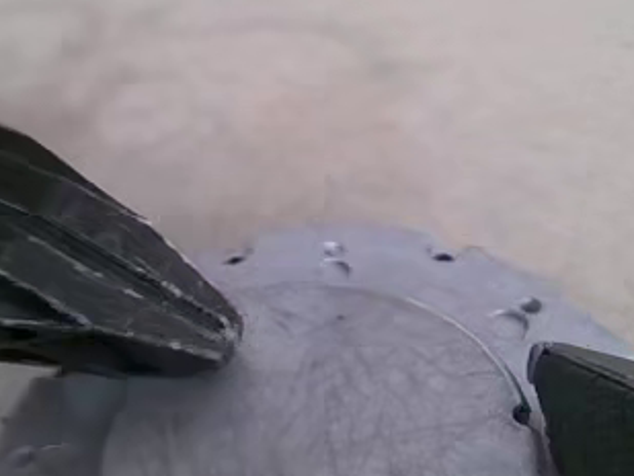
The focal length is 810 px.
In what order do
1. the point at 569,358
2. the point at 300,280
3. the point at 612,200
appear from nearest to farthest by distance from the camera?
the point at 569,358 → the point at 300,280 → the point at 612,200

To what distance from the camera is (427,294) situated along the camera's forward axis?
117mm

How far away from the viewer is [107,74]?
22.6cm

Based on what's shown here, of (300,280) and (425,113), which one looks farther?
(425,113)

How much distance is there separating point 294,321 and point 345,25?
0.429 feet

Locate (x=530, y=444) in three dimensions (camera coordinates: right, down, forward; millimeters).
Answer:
(25, 24, 98)

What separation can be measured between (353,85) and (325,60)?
0.042 ft

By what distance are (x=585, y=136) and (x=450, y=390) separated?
0.357 ft

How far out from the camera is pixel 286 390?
0.112 meters

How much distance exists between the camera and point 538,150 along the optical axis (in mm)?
194

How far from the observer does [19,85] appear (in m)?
0.227

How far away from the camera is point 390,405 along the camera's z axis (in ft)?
0.339

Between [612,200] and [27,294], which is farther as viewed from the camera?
[612,200]

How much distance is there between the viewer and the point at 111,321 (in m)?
0.106

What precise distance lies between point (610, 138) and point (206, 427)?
125 millimetres

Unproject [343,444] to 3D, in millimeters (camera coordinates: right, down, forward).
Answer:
(3, 26, 102)

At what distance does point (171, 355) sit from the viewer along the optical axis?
11.1 cm

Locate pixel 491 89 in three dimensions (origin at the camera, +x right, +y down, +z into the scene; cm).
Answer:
(4.1, -3.5, 20.9)

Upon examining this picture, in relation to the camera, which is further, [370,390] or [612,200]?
[612,200]

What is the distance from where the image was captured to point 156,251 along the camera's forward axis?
4.48 inches

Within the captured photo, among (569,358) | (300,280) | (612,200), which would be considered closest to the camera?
(569,358)

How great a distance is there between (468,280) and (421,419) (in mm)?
25

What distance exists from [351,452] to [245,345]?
0.082 feet
